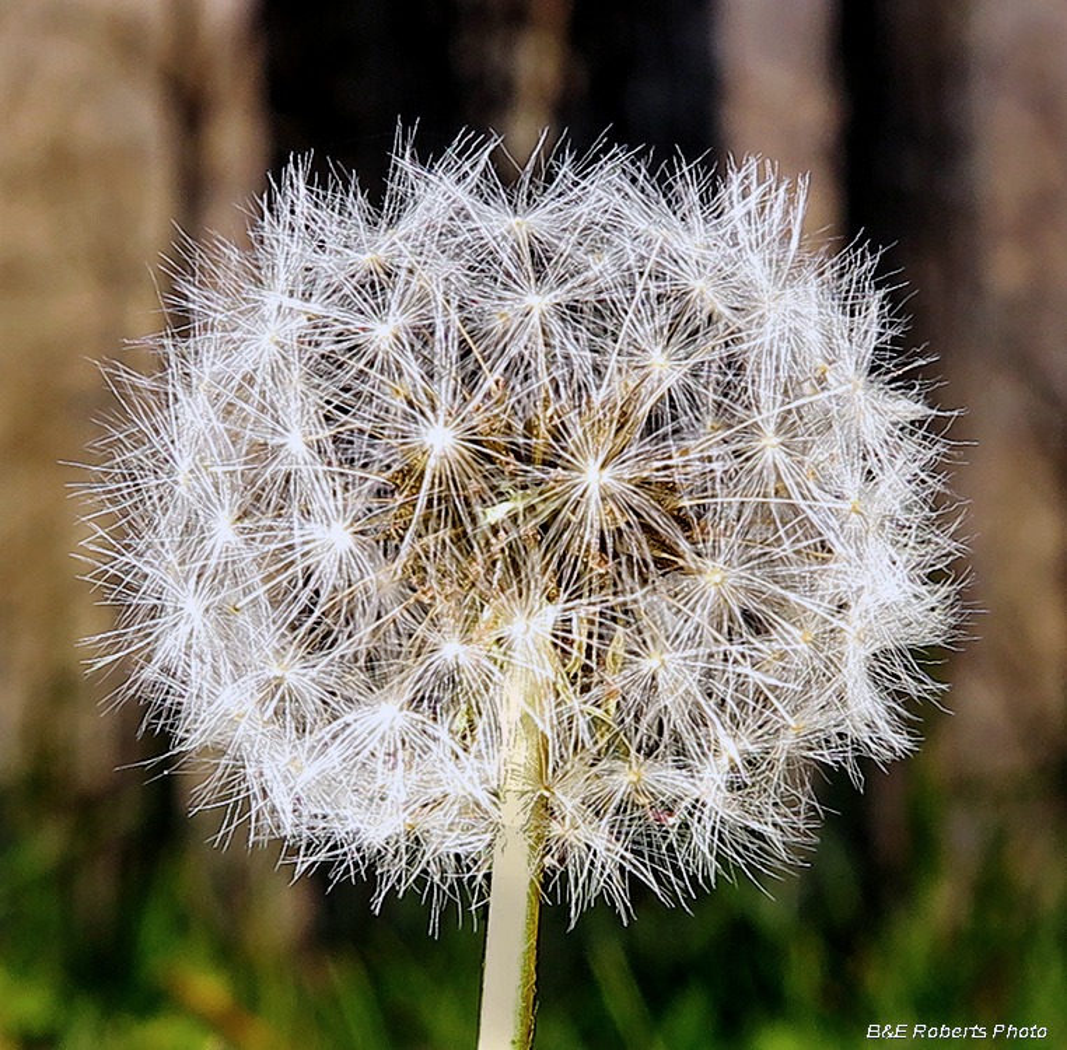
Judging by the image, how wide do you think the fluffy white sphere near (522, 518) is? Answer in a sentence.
The width of the fluffy white sphere near (522, 518) is 1.7 inches.
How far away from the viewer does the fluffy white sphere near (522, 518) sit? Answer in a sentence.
The range from the camera to the fluffy white sphere near (522, 518) is 2.9 inches.
